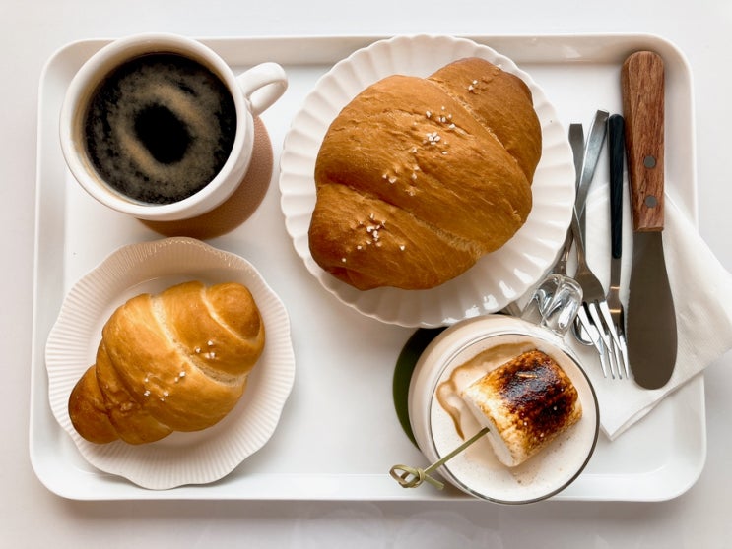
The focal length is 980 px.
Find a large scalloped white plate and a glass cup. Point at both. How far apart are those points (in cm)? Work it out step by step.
Large scalloped white plate: pixel (491, 268), depth: about 57.3 cm
Glass cup: pixel (459, 422), depth: about 51.7 cm
Offset across the image: about 8.6 cm
Depth offset = 57.3 - 51.7 = 5.6 cm
Straight-line distance = sqrt(offset across the image^2 + depth offset^2) = sqrt(8.6^2 + 5.6^2) = 10.3 cm
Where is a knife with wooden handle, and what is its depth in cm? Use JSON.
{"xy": [647, 222], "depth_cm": 58.2}
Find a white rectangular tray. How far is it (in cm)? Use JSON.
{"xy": [325, 330], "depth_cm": 59.4}
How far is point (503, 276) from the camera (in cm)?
57.1
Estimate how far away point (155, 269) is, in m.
0.59
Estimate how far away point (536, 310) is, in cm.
56.5
